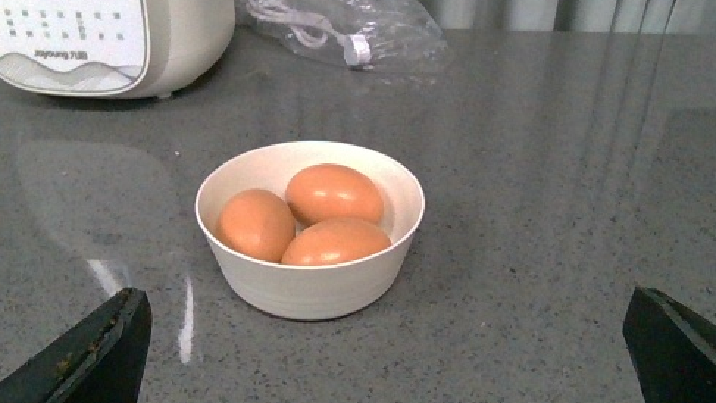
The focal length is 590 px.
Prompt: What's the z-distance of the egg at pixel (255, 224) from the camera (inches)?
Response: about 11.5 in

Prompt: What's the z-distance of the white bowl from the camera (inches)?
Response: about 10.6 in

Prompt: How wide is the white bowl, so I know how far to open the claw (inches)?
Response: about 4.2 in

